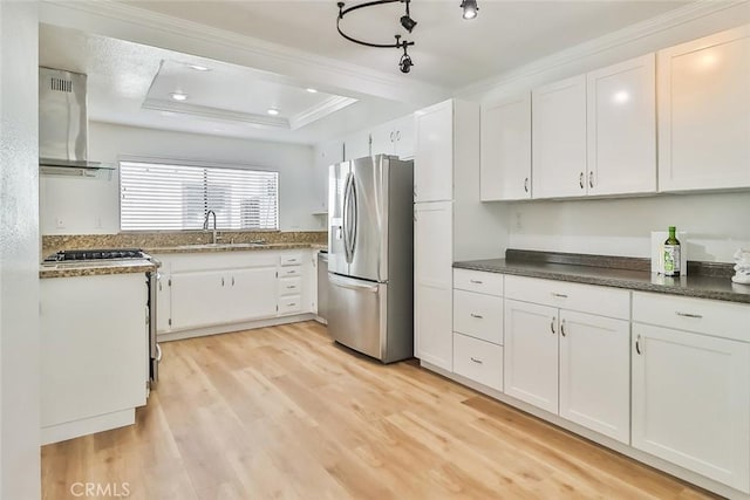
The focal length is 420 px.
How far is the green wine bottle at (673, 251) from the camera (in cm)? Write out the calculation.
Edges: (672, 225), (672, 276)
Real span ~ 27.1 cm
Span in pixels = 276 - 225 = 51 px
Depth = focal length * real span / span in pixels = 420 * 27.1 / 51 = 223.2 cm
